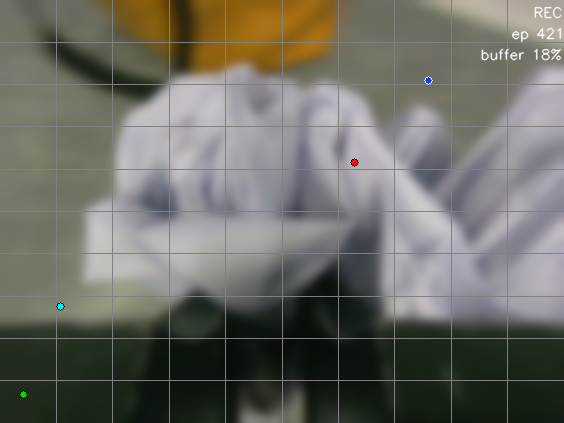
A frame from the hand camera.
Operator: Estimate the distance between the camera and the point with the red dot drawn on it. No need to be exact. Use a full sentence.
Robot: From where the picture was taken, the point with the red dot drawn on it is about 10 cm away.
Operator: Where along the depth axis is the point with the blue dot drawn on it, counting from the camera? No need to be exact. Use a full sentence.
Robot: The depth of the point with the blue dot drawn on it is 52 cm.
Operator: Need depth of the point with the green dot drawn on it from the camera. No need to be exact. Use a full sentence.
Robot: The point with the green dot drawn on it sits 3 cm from the camera.
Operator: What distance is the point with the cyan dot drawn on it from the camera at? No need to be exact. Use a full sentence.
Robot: From the viewpoint of this photo, the point with the cyan dot drawn on it is 38 cm away.
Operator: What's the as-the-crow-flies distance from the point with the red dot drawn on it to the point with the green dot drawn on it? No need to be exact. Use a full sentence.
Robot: Between the point with the red dot drawn on it and the point with the green dot drawn on it, the distance is 9 cm.
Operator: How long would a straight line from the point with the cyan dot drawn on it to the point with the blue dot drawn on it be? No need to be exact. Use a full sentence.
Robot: The Euclidean distance from the point with the cyan dot drawn on it to the point with the blue dot drawn on it measures 56 cm.
